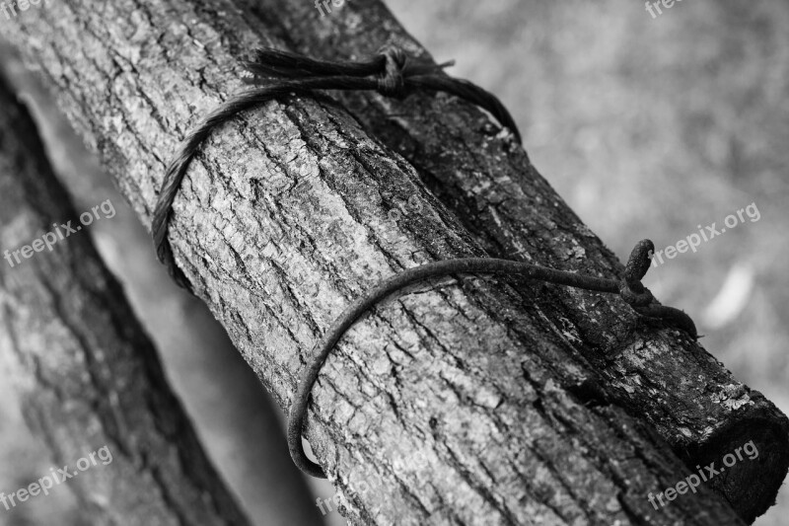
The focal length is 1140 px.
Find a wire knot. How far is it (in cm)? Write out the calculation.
Position in the image: (393, 72)
Edge pixels: (393, 45), (393, 98)
Size in pixels = 98 - 45 = 53 px
Physical size ≈ 1.8 cm
Distance = focal length · physical size / size in pixels = 1140 · 1.8 / 53 = 38.7 cm
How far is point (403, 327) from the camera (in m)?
0.312
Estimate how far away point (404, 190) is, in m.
0.341
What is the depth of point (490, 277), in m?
0.326
